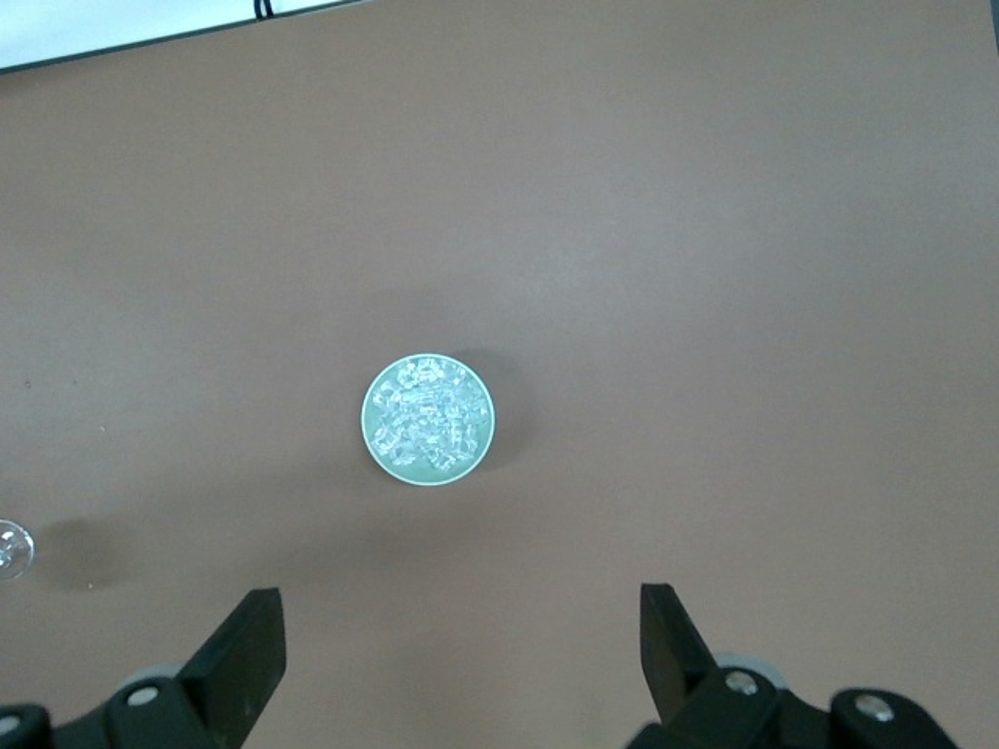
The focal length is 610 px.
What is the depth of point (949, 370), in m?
0.660
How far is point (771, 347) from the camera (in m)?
0.658
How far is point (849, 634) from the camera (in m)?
0.680
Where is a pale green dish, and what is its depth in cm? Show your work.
Location: (428, 414)
Opposite edges: (381, 372), (475, 466)
Apparent span = √((475 - 381)² + (466 - 372)²) = 133 px
Real span ≈ 13.5 cm
Depth = focal length · real span / apparent span = 610 · 13.5 / 133 = 61.9 cm
